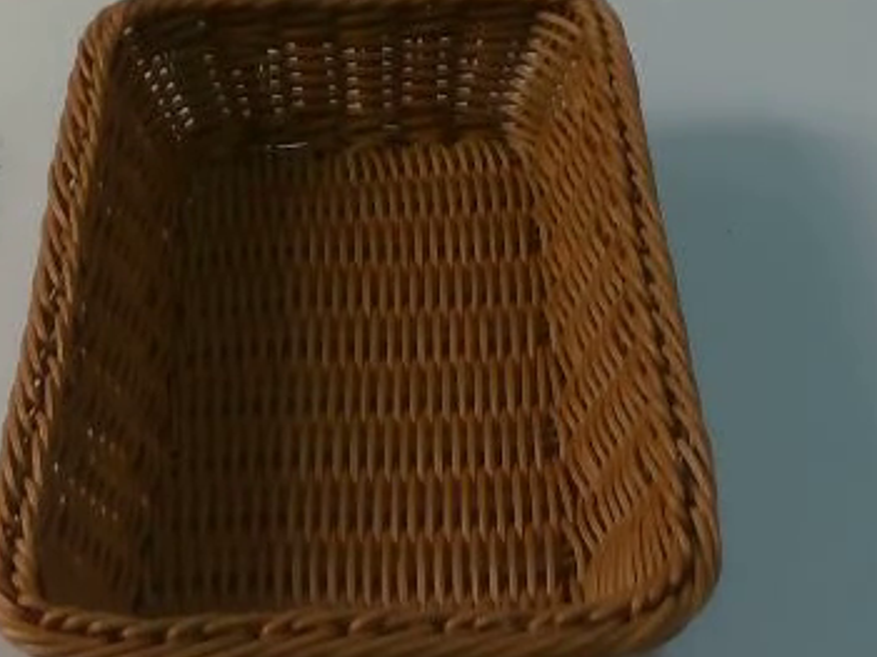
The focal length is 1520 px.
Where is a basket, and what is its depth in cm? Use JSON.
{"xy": [353, 425], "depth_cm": 51.1}
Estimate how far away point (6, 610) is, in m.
0.396
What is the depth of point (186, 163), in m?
0.595
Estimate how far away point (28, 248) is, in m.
0.587
